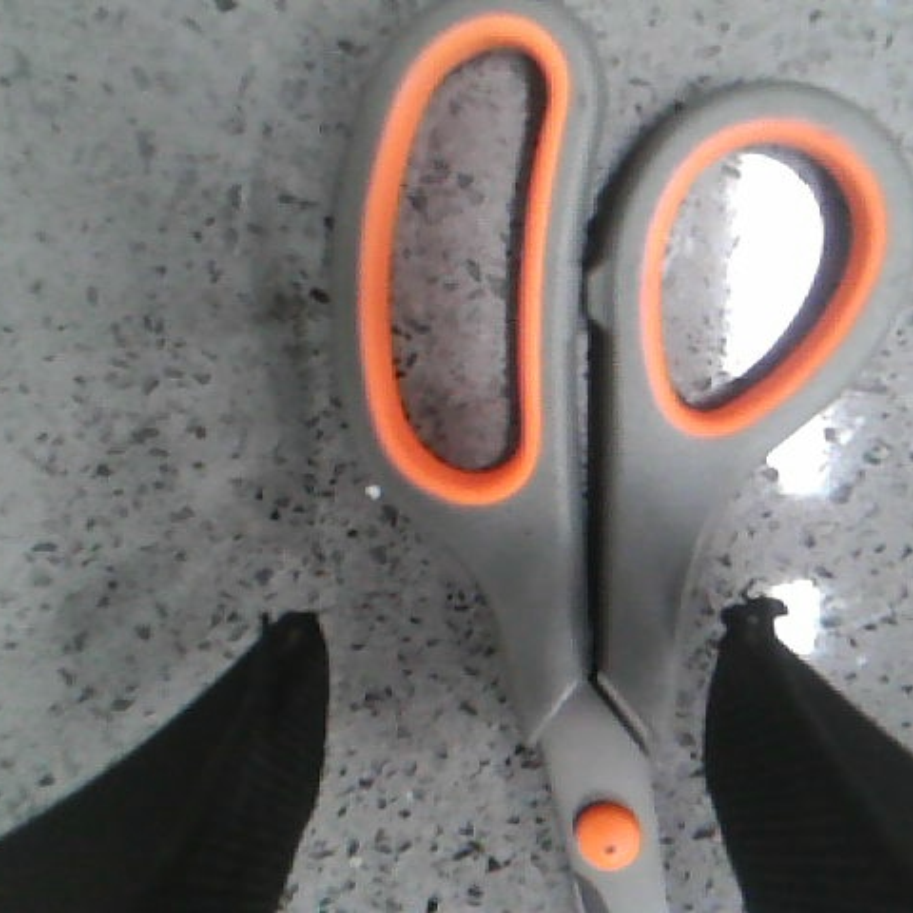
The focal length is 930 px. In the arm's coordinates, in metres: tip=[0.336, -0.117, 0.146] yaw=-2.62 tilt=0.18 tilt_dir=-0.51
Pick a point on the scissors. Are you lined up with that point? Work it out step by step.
Scissors: at (586, 584)
Spot straight below the gripper: (531, 606)
Offset right in the image ≈ 0.009 m
Offset up in the image ≈ 0.003 m
Image right, in the arm's axes = (cos(yaw), sin(yaw)) = (cos(-2.62), sin(-2.62)) = (-0.867, -0.498)
Image up, in the arm's axes = (-sin(yaw), cos(yaw)) = (0.498, -0.867)
Move = offset right · image right + offset up · image up = 0.009 · (-0.867, -0.498) + 0.003 · (0.498, -0.867) = (-0.006, -0.007) m
Target = tip + move = (0.336, -0.117) + (-0.006, -0.007) = (0.330, -0.124) m
Distance to move = √((-0.006)² + (-0.007)²) = 0.009 m
Lined up (within 0.02 m)? 0.009 < 0.02, so yes
